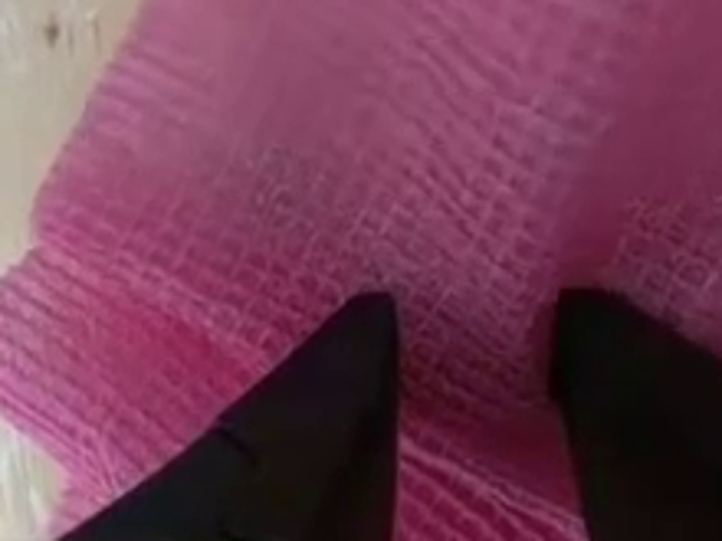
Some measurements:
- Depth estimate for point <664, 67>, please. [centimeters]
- 9.4 cm
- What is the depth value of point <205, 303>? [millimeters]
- 121 mm
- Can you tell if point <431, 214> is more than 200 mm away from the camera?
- No
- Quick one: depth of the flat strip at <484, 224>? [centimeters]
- 10.4 cm
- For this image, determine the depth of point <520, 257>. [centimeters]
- 10.4 cm
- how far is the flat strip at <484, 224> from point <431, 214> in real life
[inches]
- 0.2 in
